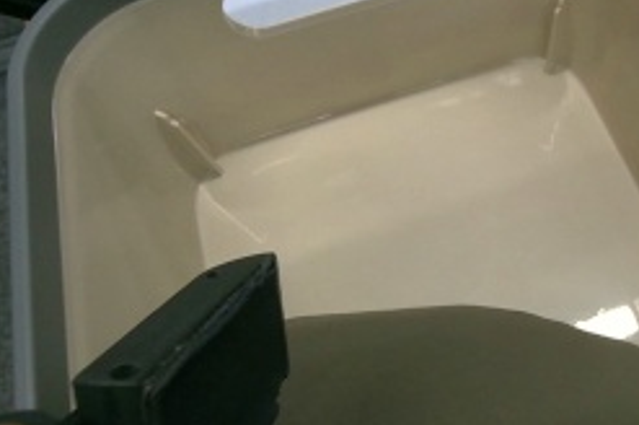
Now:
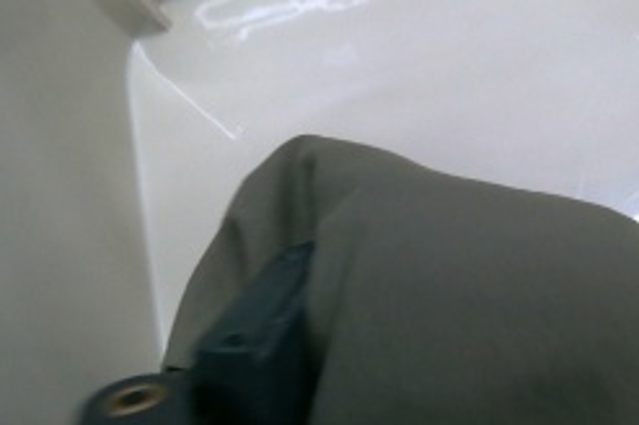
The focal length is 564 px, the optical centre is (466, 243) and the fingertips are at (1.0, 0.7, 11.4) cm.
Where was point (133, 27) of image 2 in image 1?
[199, 175]
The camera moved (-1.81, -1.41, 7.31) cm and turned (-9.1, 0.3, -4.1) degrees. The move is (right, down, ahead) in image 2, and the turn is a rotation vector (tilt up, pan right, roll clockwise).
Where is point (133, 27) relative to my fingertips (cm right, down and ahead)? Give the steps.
Same point in image 1: (199, 175)
Lens distortion: small
With the camera's turn undone = (199, 175) rotated by (9.1, -0.3, 4.1) degrees = (195, 61)
Disparity in x = 195 - 133 = 62 px
Pixels from centre = 195 - 466 = -271 px
Depth = (focal length * move right - pixels from centre * move ahead) / disparity = (564 * (-1.81) - (-271) * 7.31) / 62 = (-1020.84 - (-1981.01)) / 62 = 960.17 / 62 = 15.5 cm
Right of the camera ~ -9.3 cm
Down from the camera ~ -6.0 cm
Offset = (right, down, depth) - fingertips = (-9.3, -6.0, 15.5) - (1.0, 0.7, 11.4) = (-10.3, -6.7, 4.1) cm
Is that point where the fingertips would close? no
